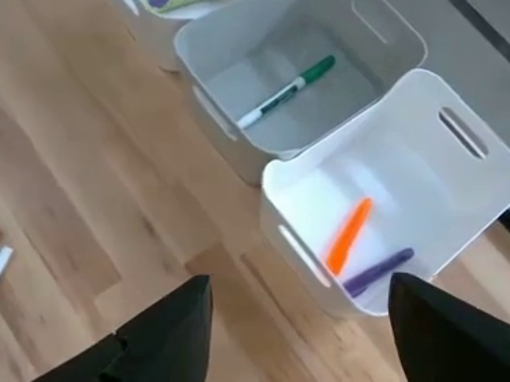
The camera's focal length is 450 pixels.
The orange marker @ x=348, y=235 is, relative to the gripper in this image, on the right.
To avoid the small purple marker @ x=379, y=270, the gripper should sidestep left.
